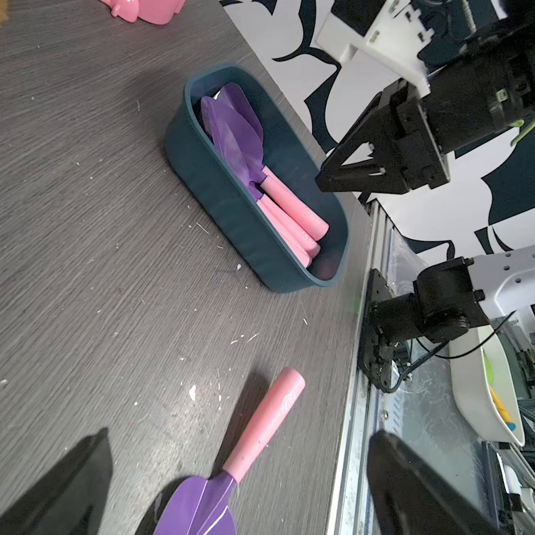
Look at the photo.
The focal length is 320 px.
Input: Where do I need to move, side to side and up and down, to be pointing at the dark teal storage box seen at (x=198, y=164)? Tell me briefly.
Output: Approximately 33 millimetres left and 38 millimetres up.
Input: Side offset from my fingertips to the pink shovel handle seen at (x=287, y=388)? Tell me briefly.
Output: 49 millimetres right, roughly.
Input: How far does the hand need to go straight ahead to be even with the pink shovel handle seen at (x=287, y=388)? Tell me briefly.
Output: About 150 millimetres, forward only.
Input: Is the dark teal storage box beyond where the jaws end up after a 500 millimetres advance along their pointing direction?
Output: No.
